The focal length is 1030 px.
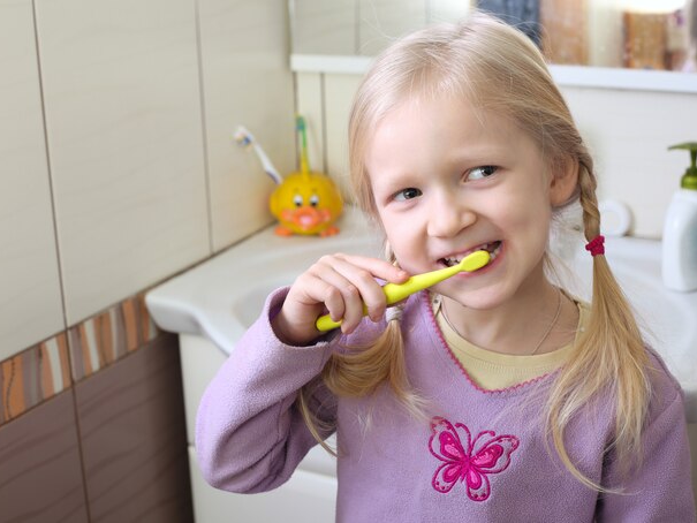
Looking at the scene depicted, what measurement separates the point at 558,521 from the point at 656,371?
154 millimetres

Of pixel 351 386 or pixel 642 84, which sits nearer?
pixel 351 386

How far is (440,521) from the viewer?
88 centimetres

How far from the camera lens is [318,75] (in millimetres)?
1582

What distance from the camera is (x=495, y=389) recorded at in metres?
0.88

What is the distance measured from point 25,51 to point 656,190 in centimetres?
83

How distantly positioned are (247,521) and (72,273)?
0.41 metres

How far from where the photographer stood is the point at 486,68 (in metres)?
0.81

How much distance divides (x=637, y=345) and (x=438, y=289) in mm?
187

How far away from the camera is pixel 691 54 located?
1.30m

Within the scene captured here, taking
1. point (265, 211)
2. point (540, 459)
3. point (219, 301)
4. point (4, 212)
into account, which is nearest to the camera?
point (540, 459)

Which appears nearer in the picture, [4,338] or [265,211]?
[4,338]

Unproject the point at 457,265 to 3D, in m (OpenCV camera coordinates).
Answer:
(0.09, 0.00, 0.80)

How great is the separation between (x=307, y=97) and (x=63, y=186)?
21.2 inches

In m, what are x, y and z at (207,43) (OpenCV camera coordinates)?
(-0.19, -0.29, 1.38)

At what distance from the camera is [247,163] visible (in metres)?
1.51

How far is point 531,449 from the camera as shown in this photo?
87 centimetres

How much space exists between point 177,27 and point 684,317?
0.73 metres

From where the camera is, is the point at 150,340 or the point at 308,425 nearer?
the point at 308,425

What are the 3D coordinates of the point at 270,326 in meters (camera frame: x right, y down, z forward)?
(-0.06, 0.05, 0.84)

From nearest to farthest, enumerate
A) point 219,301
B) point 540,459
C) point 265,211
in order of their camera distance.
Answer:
1. point 540,459
2. point 219,301
3. point 265,211

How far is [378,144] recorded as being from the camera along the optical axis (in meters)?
0.82

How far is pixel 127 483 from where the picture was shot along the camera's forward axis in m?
1.35
